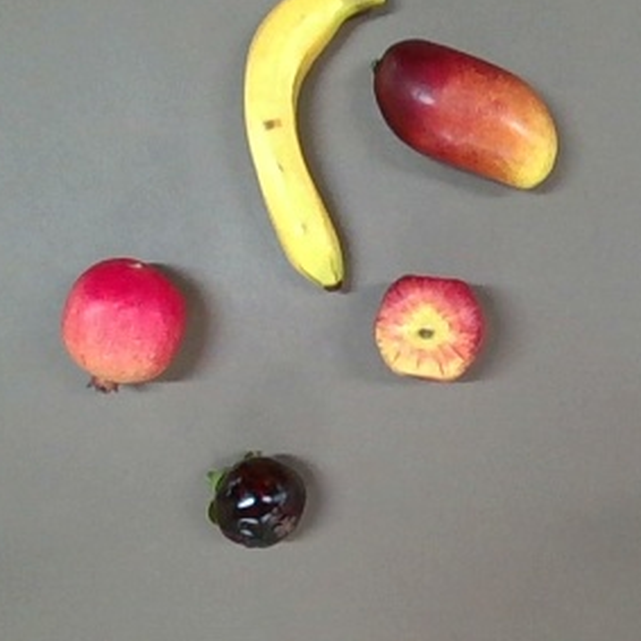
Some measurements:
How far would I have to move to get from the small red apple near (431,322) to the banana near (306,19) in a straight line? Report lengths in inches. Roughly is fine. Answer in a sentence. Taking depth into account, the small red apple near (431,322) and the banana near (306,19) are 8 inches apart.
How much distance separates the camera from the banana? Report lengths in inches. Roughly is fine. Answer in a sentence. The banana sits 21 inches from the camera.
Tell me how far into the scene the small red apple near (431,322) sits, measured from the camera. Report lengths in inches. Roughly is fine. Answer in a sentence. Looking through the camera, the small red apple near (431,322) is about 21 inches away.
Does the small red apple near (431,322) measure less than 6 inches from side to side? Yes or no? Yes
